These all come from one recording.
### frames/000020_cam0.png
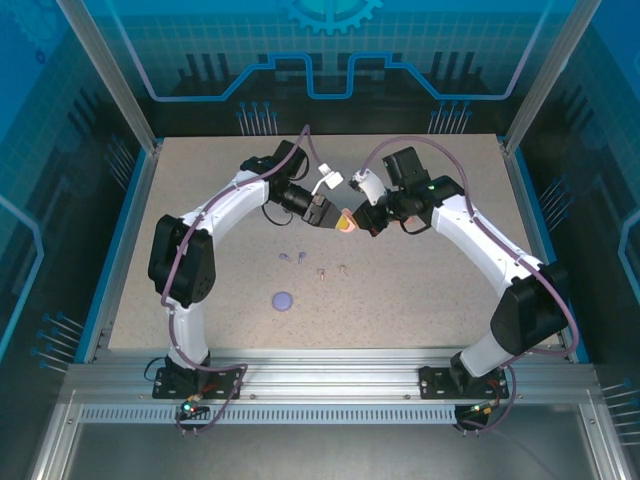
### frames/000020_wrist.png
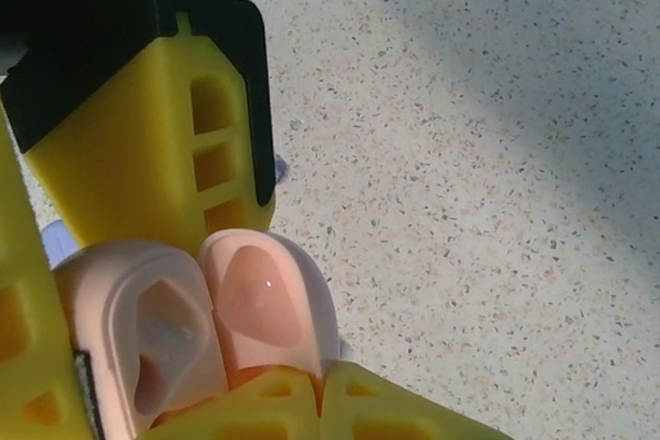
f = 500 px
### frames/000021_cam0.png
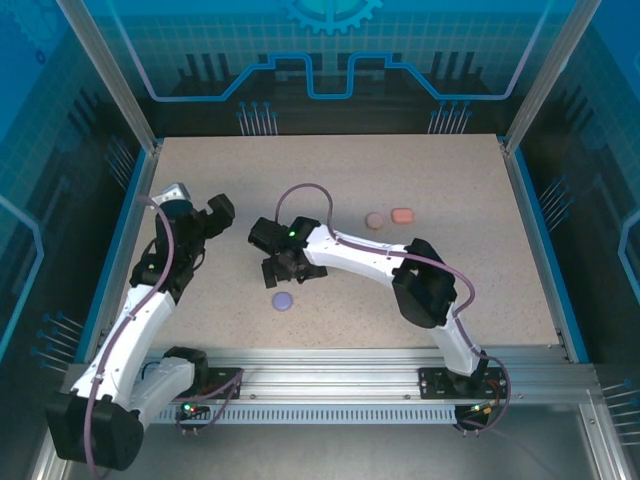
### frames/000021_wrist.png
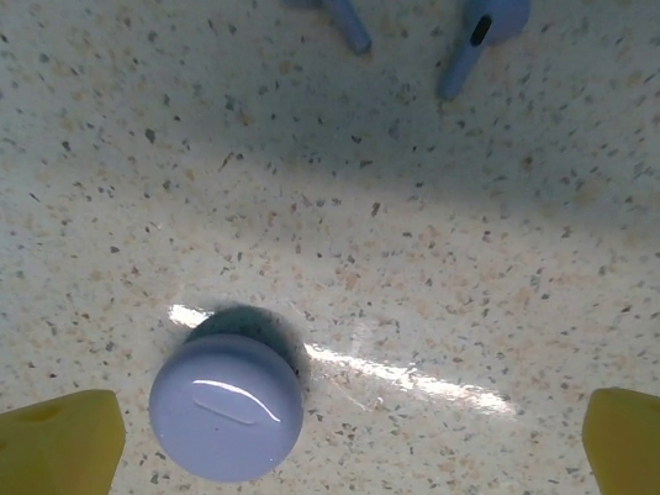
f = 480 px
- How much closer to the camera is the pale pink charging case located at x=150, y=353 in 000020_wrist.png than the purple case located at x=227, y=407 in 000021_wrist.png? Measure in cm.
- 6.9 centimeters
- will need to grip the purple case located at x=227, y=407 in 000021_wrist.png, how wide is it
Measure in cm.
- 4.8 centimeters
